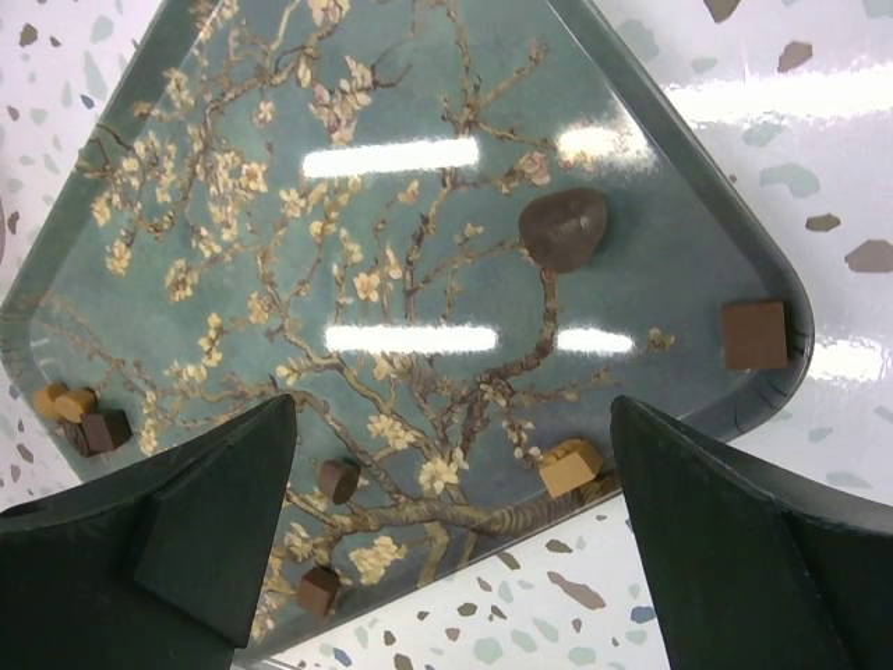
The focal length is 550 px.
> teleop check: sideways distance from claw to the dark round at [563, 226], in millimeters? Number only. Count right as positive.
+40
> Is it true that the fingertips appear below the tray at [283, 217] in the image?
yes
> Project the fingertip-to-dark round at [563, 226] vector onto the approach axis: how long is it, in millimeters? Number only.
79
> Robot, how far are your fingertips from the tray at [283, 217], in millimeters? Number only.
176
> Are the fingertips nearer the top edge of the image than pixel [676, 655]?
yes
